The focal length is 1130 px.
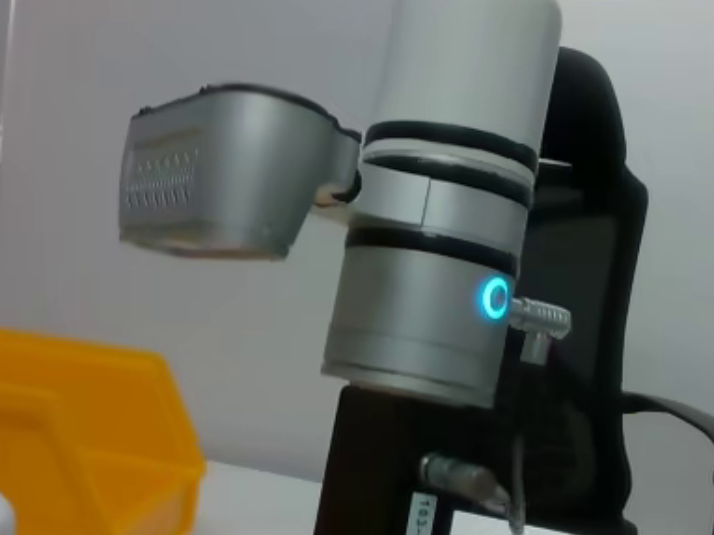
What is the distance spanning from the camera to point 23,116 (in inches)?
35.44

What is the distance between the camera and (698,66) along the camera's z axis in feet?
8.022

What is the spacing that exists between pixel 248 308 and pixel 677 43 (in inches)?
71.03

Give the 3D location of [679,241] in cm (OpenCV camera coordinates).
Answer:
(69.3, -5.5, 248.4)

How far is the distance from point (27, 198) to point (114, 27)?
154 mm

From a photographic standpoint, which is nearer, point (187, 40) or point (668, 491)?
point (187, 40)

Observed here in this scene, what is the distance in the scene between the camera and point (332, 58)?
86.8 centimetres

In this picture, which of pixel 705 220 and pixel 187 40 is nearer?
pixel 187 40

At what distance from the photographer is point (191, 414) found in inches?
35.65

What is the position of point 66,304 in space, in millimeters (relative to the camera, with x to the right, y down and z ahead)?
(-235, 30, 910)

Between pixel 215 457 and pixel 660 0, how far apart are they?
6.087 feet

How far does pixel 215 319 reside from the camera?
2.935ft

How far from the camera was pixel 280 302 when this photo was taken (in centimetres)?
88.7

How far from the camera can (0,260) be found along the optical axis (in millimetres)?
914

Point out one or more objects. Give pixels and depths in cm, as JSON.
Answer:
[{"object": "black office chair", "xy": [629, 403], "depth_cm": 183.1}]

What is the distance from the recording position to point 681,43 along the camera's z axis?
244.6 cm

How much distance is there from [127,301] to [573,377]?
1.104m

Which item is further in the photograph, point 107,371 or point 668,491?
point 668,491
